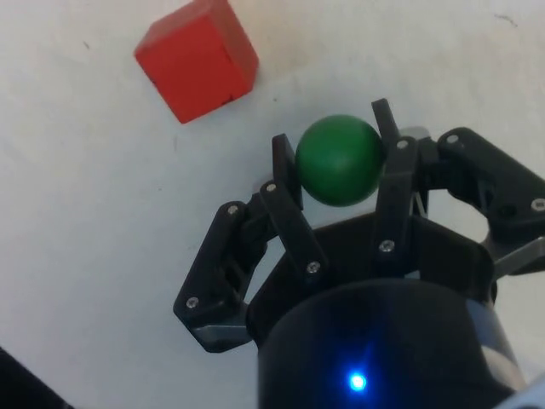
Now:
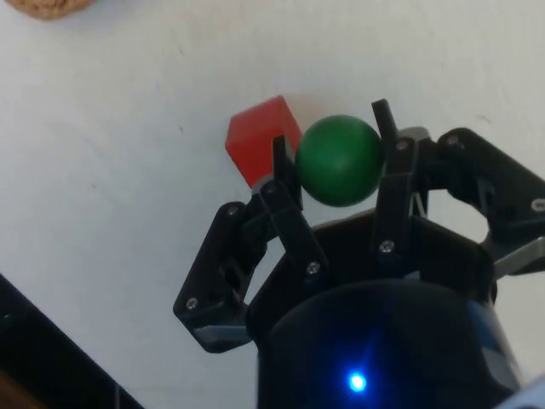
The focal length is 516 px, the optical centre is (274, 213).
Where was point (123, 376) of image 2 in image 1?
[62, 387]
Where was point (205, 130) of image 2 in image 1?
[121, 46]
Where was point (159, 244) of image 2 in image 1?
[82, 214]
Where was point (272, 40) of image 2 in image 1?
out of view
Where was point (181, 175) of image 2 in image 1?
[98, 115]
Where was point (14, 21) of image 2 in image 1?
out of view
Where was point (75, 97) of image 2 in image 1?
out of view
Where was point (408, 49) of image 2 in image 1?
out of view
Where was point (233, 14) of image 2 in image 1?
out of view
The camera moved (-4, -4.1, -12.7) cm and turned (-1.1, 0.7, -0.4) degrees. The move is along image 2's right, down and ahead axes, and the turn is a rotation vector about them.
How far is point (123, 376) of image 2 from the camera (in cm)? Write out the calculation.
In image 1: (62, 387)
Lens distortion: small
With the camera's turn undone = (62, 387) rotated by (1.1, -0.7, 0.4) degrees = (55, 375)
Shift in x = 55 - 123 = -68 px
Pixels from centre = 55 - 274 = -219 px
Depth = (focal length * move right - pixels from centre * move ahead) / shift = (516 * (-4) - (-219) * (-12.7)) / (-68) = (-2064 - 2781.3) / (-68) = -4845.3 / (-68) = 71.3 cm
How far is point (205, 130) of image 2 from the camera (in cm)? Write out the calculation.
In image 1: (121, 46)
Lens distortion: small
With the camera's turn undone = (121, 46) rotated by (1.1, -0.7, 0.4) degrees = (114, 33)
Shift in y = 33 - 130 = -97 px
Pixels from centre = 33 - 213 = -180 px
Depth = (focal length * move down - pixels from centre * move ahead) / shift = (516 * (-4.1) - (-180) * (-12.7)) / (-97) = (-2115.6 - 2286) / (-97) = -4401.6 / (-97) = 45.4 cm
